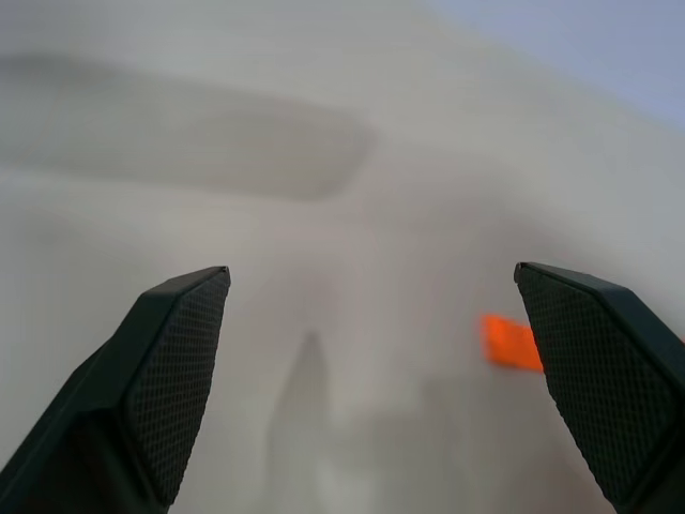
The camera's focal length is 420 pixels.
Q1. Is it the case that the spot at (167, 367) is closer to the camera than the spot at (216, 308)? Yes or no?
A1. yes

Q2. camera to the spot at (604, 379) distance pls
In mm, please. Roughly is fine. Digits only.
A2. 69

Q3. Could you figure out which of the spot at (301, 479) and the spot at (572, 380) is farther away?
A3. spot at (301, 479)

